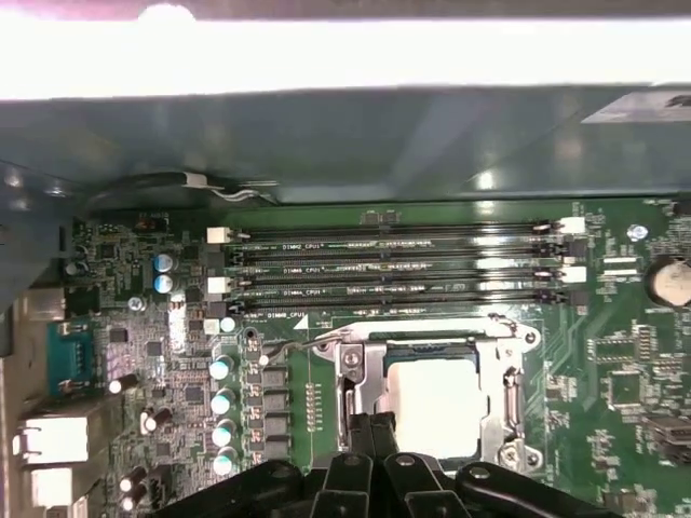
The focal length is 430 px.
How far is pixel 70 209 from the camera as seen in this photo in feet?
0.484

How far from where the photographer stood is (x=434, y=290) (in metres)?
0.194

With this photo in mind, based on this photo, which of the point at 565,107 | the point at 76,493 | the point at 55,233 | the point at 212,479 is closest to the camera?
the point at 565,107

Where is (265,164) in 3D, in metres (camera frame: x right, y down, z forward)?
(-0.025, -0.031, 0.133)

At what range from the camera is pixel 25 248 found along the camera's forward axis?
134 mm

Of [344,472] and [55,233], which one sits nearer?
[344,472]

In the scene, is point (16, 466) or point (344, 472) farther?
point (16, 466)

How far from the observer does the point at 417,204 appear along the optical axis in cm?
19.4

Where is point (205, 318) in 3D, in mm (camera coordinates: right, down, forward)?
(-62, 24, 191)

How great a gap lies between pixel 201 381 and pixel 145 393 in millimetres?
26

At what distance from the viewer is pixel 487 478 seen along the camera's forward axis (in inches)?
4.15

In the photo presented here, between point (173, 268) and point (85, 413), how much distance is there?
66 millimetres

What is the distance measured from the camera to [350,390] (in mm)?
190

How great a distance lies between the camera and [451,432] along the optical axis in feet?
0.615

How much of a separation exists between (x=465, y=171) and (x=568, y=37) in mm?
101

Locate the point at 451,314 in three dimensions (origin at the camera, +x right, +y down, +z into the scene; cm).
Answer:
(4.9, 2.3, 19.4)

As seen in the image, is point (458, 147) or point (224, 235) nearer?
point (458, 147)

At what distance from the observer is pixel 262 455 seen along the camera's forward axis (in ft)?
0.618

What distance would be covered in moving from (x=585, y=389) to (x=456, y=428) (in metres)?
0.066

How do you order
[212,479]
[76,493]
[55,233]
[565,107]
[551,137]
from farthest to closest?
[212,479] > [76,493] > [55,233] > [551,137] > [565,107]

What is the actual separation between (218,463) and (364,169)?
0.457 ft

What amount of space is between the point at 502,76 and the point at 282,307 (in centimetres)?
16.0

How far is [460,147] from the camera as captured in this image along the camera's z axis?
4.46 inches
